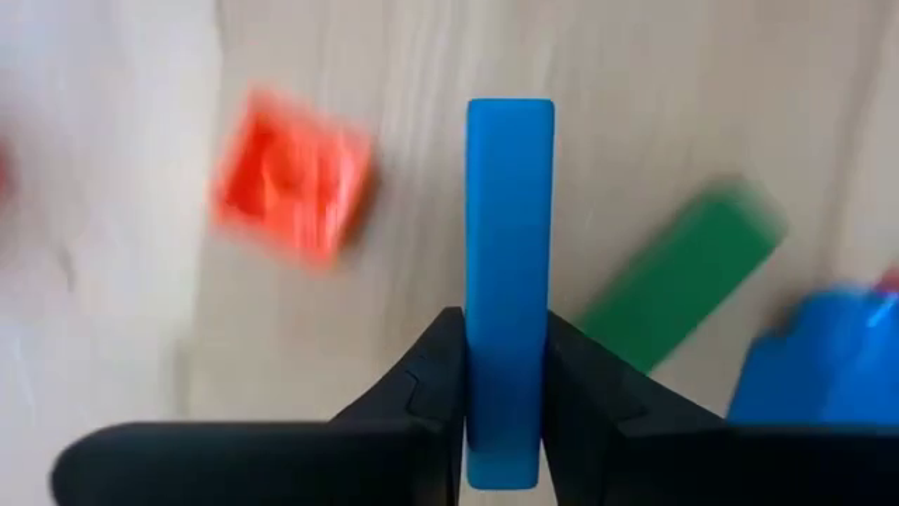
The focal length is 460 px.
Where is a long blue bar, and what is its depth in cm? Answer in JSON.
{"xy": [509, 253], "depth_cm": 8.1}
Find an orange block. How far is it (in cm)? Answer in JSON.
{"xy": [294, 177], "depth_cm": 11.3}
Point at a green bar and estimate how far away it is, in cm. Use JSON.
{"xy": [680, 274], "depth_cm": 12.8}
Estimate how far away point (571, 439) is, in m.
0.07
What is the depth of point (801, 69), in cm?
13.9
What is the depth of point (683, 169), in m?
0.14
